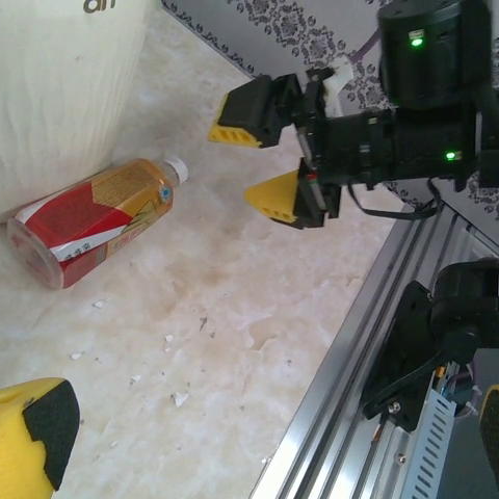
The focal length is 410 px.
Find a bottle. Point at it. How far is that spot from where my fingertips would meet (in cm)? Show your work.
Where the fingertips would meet: at (279, 402), depth ≈ 9.4 cm
Bottle: at (61, 236), depth ≈ 33.2 cm
Forward = object depth − fingertip depth = 33.2 − 9.4 = 23.8 cm
Right of the fingertips ≈ -17.5 cm
Down from the fingertips ≈ -4.8 cm
Straight-line distance = √(forward² + right² + down²) = √(23.8² + (-17.5)² + (-4.8)²) = 29.9 cm
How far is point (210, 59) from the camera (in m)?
0.647
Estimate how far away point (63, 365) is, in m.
0.344
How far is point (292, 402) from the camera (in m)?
0.413
